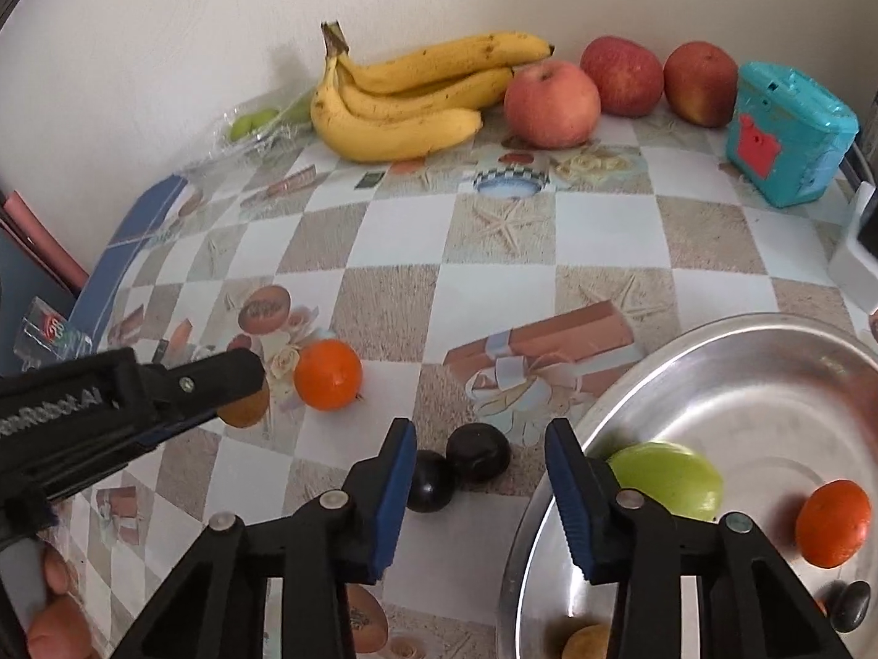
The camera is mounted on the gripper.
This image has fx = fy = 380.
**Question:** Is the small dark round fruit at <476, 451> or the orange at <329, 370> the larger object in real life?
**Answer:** orange

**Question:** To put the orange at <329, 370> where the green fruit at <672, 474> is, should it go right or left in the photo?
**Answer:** right

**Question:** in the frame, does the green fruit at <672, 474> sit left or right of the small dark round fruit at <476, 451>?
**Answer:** right

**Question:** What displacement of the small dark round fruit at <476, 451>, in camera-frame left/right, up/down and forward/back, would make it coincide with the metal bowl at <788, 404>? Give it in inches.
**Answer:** 6.0 right, 0.5 up, 0.4 back

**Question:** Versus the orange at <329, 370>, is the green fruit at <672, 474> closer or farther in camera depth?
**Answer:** closer

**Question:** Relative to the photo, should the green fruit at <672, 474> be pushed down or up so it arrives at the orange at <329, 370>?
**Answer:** up

